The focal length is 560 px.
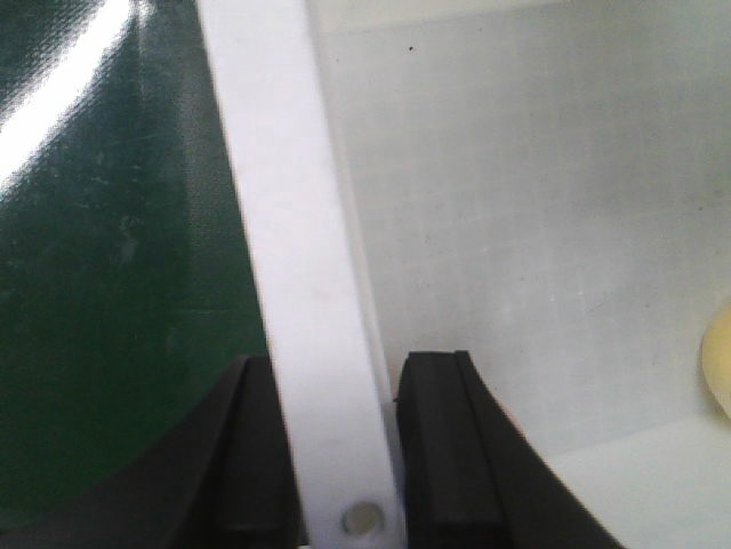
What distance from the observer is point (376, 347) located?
0.087 meters

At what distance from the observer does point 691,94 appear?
0.327m

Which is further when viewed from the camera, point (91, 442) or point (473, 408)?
point (91, 442)

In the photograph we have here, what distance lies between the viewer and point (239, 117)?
0.083 meters

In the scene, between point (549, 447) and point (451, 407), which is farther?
point (549, 447)

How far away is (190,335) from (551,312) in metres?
0.204

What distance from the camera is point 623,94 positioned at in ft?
1.056

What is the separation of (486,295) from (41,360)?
246 mm

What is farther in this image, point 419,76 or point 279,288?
point 419,76

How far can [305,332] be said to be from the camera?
8.3cm

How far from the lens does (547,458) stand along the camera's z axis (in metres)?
0.319

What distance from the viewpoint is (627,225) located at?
326 mm

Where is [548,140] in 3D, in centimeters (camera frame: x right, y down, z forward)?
(11.2, -6.2, 31.8)

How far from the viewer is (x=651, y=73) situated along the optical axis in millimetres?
323

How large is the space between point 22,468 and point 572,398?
1.007 feet

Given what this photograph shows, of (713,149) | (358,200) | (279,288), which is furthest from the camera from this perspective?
(713,149)

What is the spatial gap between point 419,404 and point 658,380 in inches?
11.76

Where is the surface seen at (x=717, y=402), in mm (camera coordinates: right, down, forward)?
(217, 90, 333)

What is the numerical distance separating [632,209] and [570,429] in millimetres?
131

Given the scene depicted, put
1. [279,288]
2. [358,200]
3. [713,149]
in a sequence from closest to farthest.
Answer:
[279,288] < [358,200] < [713,149]

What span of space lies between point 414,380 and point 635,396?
0.942ft

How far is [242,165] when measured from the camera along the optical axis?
0.084 metres

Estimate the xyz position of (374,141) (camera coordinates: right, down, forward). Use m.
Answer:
(0.013, -0.057, 0.299)
